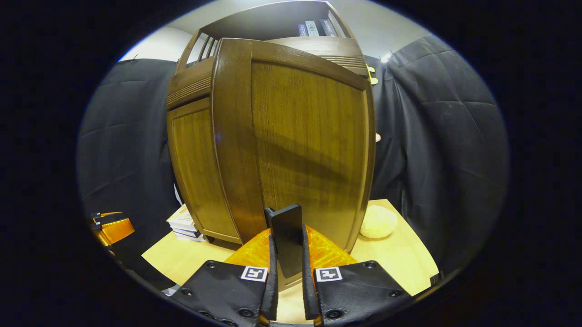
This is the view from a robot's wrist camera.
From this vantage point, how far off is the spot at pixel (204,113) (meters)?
0.278 m

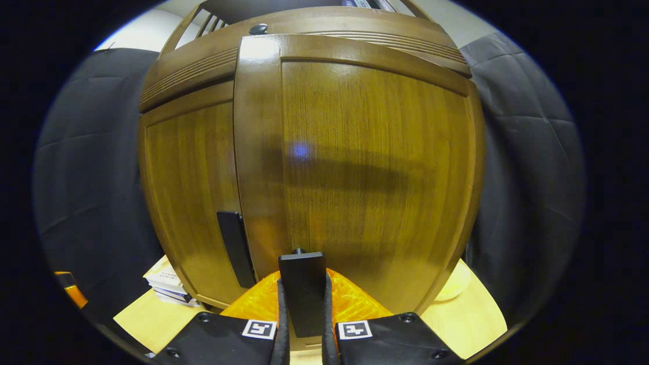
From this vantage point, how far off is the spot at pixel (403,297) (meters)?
0.232 m

